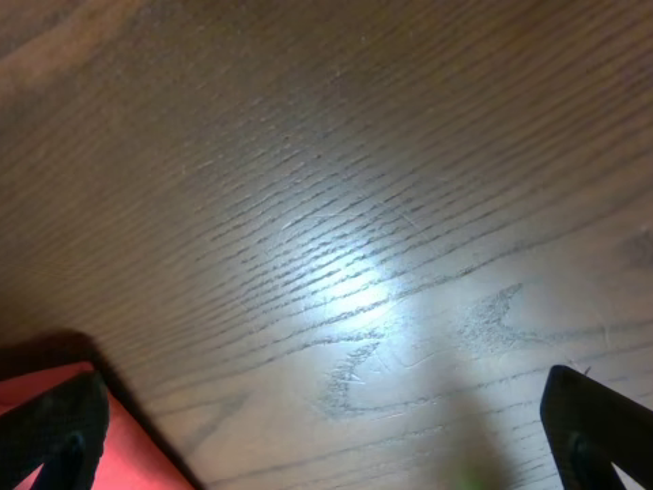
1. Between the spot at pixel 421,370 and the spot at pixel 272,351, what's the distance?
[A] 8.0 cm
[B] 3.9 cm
A
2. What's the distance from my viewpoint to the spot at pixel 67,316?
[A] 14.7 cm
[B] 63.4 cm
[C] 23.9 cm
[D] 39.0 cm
C
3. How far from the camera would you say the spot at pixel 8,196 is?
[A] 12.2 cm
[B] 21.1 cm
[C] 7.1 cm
B
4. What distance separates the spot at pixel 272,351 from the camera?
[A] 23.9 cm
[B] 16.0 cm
A
